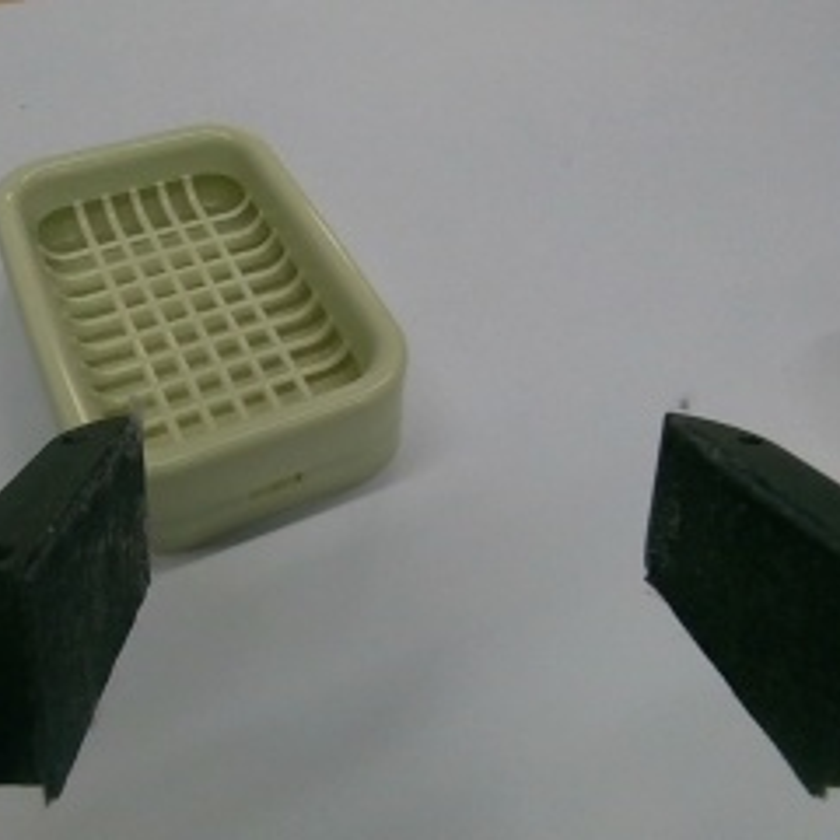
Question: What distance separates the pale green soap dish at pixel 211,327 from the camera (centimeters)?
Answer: 21.3

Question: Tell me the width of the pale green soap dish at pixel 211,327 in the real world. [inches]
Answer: 3.3

